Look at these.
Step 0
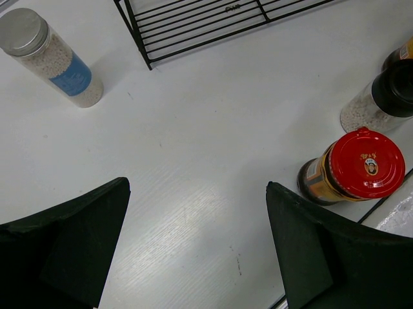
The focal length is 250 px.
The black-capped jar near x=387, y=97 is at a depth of 0.28 meters.
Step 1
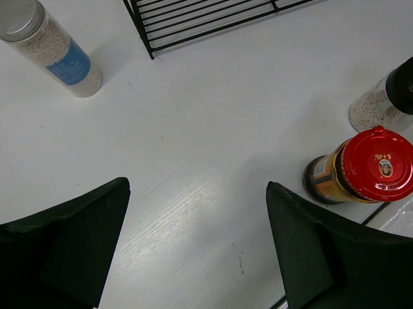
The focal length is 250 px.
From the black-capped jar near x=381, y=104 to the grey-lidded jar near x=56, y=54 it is 0.40 meters.
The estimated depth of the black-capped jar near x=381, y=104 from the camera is 0.30 meters.
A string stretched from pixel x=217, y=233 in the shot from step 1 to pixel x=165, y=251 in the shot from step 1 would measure 0.07 meters.
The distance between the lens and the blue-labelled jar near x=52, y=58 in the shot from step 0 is 0.31 meters.
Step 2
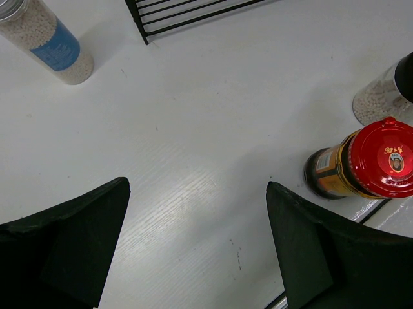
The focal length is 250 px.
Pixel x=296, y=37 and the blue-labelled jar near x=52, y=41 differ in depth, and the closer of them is the blue-labelled jar near x=52, y=41.
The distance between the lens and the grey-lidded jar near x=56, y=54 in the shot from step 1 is 0.31 meters.
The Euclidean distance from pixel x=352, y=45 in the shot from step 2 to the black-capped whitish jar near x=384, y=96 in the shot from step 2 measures 0.12 meters.
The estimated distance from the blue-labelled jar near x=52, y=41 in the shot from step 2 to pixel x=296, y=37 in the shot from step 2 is 0.33 meters.
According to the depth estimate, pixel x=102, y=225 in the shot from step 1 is 0.11 meters from the camera.
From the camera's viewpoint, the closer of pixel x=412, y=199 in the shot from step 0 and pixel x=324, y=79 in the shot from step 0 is pixel x=412, y=199 in the shot from step 0.
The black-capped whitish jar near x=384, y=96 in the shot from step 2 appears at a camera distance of 0.29 meters.
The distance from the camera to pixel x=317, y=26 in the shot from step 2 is 0.38 meters.
